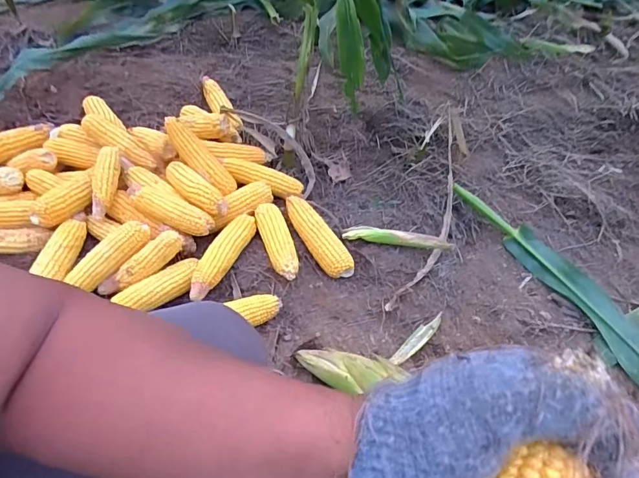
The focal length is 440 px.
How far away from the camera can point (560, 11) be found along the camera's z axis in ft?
5.460

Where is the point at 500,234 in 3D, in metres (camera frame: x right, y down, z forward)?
(0.402, -0.011, 0.980)

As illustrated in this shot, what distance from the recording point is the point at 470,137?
116.7 cm

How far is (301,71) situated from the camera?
986mm

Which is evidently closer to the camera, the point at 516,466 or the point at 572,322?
the point at 516,466

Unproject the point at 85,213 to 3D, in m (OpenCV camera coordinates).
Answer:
(-0.469, -0.051, 0.883)

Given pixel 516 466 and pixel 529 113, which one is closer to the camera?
pixel 516 466

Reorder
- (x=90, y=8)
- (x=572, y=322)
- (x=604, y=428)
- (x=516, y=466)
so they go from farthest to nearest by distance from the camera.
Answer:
1. (x=90, y=8)
2. (x=572, y=322)
3. (x=516, y=466)
4. (x=604, y=428)

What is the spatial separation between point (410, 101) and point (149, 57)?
0.814 meters

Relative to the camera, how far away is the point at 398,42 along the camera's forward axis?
146.1 cm

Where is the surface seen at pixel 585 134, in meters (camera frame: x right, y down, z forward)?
(0.732, -0.289, 1.211)

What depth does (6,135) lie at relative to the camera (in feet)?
3.160

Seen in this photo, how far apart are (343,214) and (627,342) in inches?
23.07

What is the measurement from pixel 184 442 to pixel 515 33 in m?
1.700

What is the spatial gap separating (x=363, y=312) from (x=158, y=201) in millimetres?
461

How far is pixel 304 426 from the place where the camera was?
21.4 cm

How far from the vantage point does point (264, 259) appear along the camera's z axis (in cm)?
89.8

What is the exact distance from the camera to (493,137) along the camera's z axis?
118.9cm

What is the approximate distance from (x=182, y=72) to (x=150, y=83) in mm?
125

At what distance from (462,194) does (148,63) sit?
39.04 inches

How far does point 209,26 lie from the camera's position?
1.444 metres

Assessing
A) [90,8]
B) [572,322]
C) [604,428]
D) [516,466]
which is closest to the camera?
[604,428]

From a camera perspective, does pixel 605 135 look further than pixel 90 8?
No
